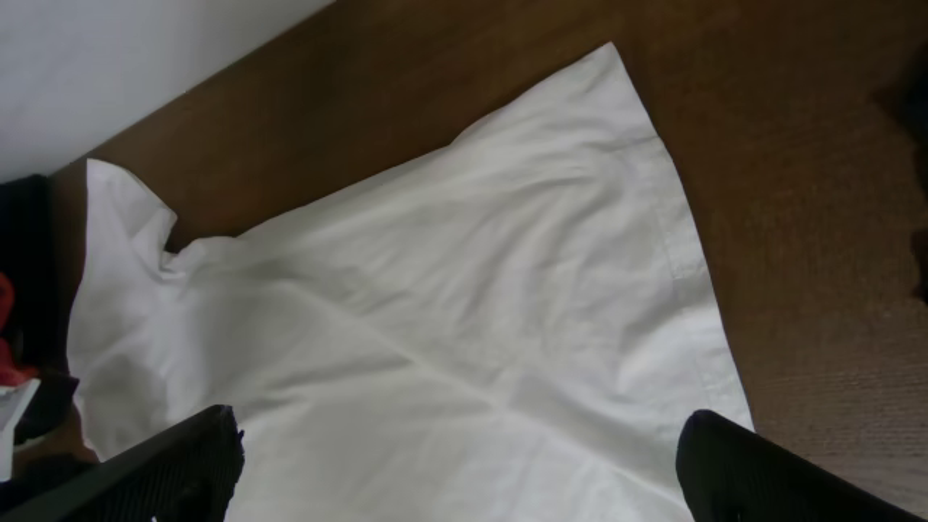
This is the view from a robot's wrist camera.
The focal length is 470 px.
my fingertips and the white cloth at (453, 335), less than 19 cm apart? Write 1 for yes and 0 for no.
0
